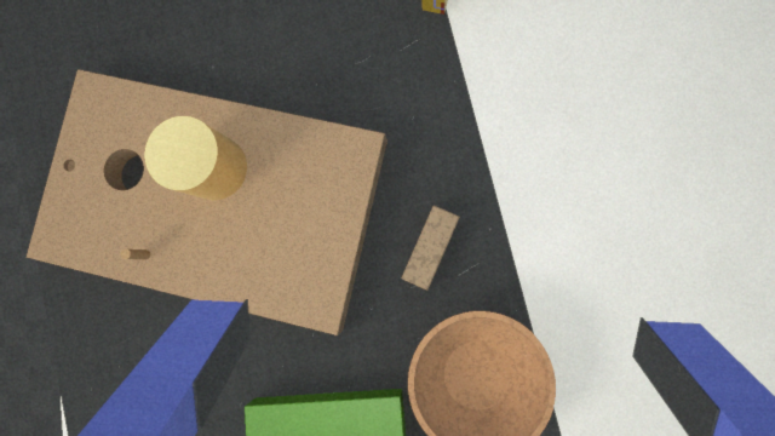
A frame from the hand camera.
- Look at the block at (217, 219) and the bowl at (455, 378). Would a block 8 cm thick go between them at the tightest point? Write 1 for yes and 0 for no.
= 0
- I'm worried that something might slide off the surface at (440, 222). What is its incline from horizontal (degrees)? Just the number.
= 0
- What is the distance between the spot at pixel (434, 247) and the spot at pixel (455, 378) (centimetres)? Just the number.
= 9
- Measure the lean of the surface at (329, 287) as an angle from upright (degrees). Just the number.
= 90
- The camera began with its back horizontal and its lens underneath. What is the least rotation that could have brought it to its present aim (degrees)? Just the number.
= 7
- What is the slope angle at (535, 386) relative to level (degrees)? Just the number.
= 56
